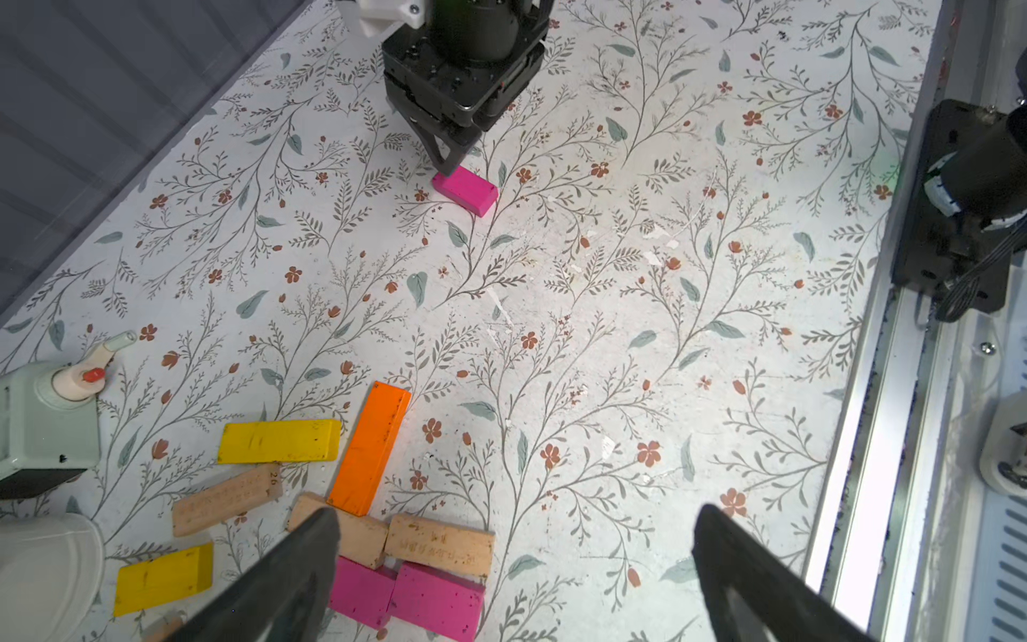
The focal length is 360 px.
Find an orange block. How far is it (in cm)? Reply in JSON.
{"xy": [369, 451], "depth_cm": 27.3}
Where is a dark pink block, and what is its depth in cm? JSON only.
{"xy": [436, 600], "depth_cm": 24.0}
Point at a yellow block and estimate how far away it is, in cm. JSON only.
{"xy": [176, 576], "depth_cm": 25.7}
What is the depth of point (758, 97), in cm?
36.9
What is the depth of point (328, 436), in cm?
27.9
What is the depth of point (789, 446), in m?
0.264
